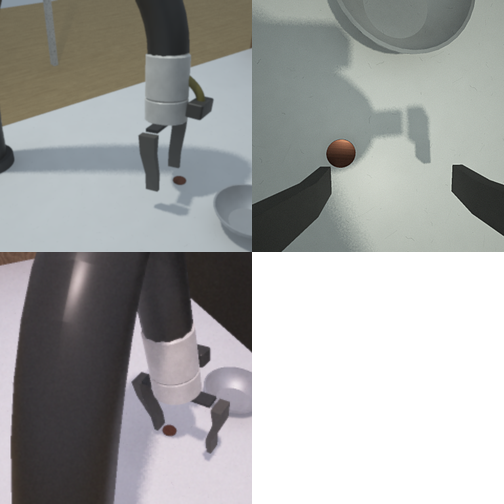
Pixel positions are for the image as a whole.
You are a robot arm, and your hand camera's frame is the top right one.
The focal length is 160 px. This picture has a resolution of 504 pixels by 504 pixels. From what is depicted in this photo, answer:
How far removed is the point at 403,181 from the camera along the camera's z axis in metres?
0.15

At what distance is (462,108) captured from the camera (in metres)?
0.16

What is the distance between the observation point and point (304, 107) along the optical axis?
137mm

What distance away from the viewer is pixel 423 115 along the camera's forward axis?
15.6cm

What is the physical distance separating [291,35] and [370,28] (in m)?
0.07

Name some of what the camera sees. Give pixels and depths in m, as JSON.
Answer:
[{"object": "bowl", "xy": [407, 12], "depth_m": 0.149}, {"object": "coin", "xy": [341, 153], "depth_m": 0.140}]

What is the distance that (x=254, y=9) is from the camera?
130 millimetres

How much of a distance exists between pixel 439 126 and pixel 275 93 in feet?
0.49

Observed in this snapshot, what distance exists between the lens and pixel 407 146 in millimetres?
153

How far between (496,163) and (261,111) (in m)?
0.23

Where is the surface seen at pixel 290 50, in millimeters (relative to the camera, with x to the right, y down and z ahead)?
(-71, -62, 135)

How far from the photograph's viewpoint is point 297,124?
0.445ft

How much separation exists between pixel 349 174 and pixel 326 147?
0.03 meters

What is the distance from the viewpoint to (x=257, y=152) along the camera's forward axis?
0.13 metres

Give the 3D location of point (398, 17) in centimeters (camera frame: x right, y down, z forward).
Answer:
(1.9, -9.9, 14.7)
